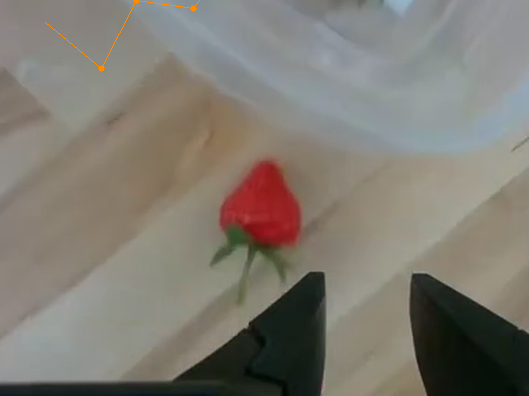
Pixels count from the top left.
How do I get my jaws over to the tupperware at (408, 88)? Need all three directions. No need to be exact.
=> right: 3 centimeters, up: 4 centimeters, forward: 13 centimeters
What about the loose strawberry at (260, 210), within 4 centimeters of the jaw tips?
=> no
